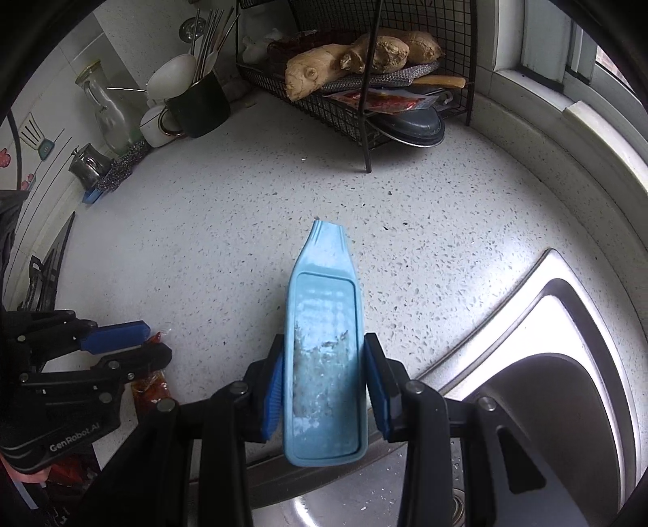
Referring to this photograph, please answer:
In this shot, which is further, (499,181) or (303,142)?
(303,142)

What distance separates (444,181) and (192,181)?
26.6cm

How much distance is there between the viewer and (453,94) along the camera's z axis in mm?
168

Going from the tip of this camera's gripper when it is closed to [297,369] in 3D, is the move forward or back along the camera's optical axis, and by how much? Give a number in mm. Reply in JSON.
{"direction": "back", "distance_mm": 35}

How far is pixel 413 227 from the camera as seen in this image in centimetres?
16.0

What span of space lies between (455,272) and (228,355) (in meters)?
0.16

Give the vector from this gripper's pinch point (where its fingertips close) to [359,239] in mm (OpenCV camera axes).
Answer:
(25, -60, 37)

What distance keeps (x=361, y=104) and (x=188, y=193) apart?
0.21m

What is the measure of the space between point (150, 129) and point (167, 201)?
18.3 centimetres

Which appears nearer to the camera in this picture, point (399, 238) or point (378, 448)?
point (378, 448)

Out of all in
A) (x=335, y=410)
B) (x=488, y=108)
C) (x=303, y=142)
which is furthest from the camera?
(x=303, y=142)

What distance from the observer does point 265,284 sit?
0.17 metres

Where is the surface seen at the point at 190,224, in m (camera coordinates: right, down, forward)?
(-0.130, -0.049, 0.217)

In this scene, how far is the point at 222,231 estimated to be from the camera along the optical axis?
202mm

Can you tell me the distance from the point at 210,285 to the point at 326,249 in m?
0.11

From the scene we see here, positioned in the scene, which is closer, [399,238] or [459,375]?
[459,375]

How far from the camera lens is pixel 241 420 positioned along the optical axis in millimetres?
64

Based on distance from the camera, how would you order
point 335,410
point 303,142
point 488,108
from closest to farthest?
point 335,410, point 488,108, point 303,142

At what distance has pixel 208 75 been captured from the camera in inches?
8.78

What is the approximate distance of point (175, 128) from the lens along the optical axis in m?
0.30

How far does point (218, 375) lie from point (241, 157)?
0.733ft

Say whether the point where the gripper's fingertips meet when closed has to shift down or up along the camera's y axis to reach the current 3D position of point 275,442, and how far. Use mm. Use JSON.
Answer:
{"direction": "down", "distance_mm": 63}

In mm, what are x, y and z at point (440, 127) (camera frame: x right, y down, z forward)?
(95, -117, 157)

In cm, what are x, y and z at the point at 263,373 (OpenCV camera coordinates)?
(-2.1, 3.6, 8.3)

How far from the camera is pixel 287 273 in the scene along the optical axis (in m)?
0.17

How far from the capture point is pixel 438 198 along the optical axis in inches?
6.52

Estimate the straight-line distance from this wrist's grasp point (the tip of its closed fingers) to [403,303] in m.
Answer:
0.05
